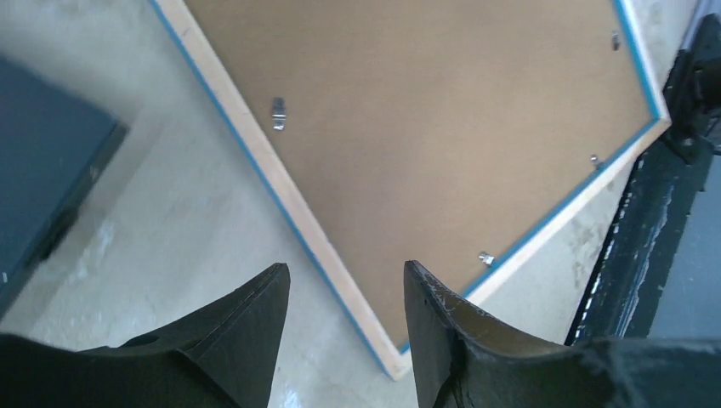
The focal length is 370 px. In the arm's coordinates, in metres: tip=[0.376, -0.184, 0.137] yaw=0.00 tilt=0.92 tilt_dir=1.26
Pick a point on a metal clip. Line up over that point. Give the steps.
Metal clip: pixel (279, 115)
Where the gripper would land: (289, 246)
Offset right in the picture ≈ -0.010 m
Offset up in the picture ≈ 0.092 m
Picture right, in the arm's axes = (cos(yaw), sin(yaw)) = (cos(0.00), sin(0.00)) = (1.000, 0.000)
Picture up, in the arm's axes = (-sin(yaw), cos(yaw)) = (0.000, 1.000)
Move = offset right × picture right + offset up × picture up = -0.010 × (1.000, 0.000) + 0.092 × (0.000, 1.000) = (-0.010, 0.092) m
Target = tip + move = (0.376, -0.184) + (-0.010, 0.092) = (0.366, -0.092) m
Distance to move = √((-0.010)² + 0.092²) = 0.093 m
Lined up to begin with (within 0.02 m)? 0.093 ≥ 0.02, so no
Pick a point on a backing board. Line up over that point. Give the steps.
Backing board: pixel (459, 98)
Where the gripper would land: (289, 246)
Offset right in the picture ≈ 0.144 m
Offset up in the picture ≈ 0.125 m
Picture right, in the arm's axes = (cos(yaw), sin(yaw)) = (cos(0.00), sin(0.00)) = (1.000, 0.000)
Picture up, in the arm's axes = (-sin(yaw), cos(yaw)) = (0.000, 1.000)
Move = offset right × picture right + offset up × picture up = 0.144 × (1.000, 0.000) + 0.125 × (0.000, 1.000) = (0.144, 0.125) m
Target = tip + move = (0.376, -0.184) + (0.144, 0.125) = (0.520, -0.059) m
Distance to move = √(0.144² + 0.125²) = 0.191 m
Lined up to begin with (within 0.02 m)? 0.191 ≥ 0.02, so no
